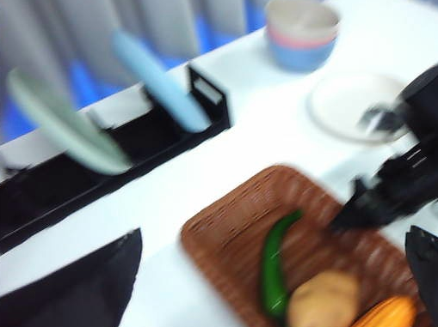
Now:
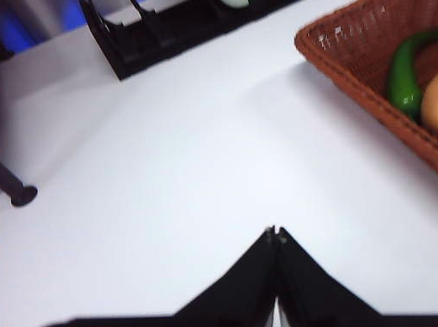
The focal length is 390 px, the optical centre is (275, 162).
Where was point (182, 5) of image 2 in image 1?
[60, 159]
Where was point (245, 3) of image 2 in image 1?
[129, 167]
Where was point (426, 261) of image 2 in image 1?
out of view
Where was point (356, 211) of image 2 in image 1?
out of view
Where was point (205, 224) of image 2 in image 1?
out of view
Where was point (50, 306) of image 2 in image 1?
out of view
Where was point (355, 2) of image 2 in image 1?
[231, 195]
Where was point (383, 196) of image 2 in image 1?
out of view
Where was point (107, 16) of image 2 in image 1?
out of view
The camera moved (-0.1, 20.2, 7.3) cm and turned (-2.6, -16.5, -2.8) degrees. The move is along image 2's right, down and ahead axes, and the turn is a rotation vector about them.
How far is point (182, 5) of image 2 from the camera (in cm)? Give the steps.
In image 1: (60, 159)
Lens distortion: small
Corrected for the turn = (60, 159) rotated by (2.6, 16.5, 2.8) degrees = (190, 136)
Shift in y = 136 - 5 = 131 px
Pixels from centre = 136 - 162 = -26 px
Depth = (focal length · move down - pixels from centre · move ahead) / shift = (390 · 20.2 - (-26) · 7.3) / 131 = (7878 - (-189.8)) / 131 = 8067.8 / 131 = 61.6 cm
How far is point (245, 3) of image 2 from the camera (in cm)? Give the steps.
In image 1: (129, 167)
Lens distortion: small
Corrected for the turn = (129, 167) rotated by (2.6, 16.5, 2.8) degrees = (248, 145)
Shift in y = 145 - 3 = 142 px
Pixels from centre = 145 - 162 = -17 px
Depth = (focal length · move down - pixels from centre · move ahead) / shift = (390 · 20.2 - (-17) · 7.3) / 142 = (7878 - (-124.1)) / 142 = 8002.1 / 142 = 56.4 cm
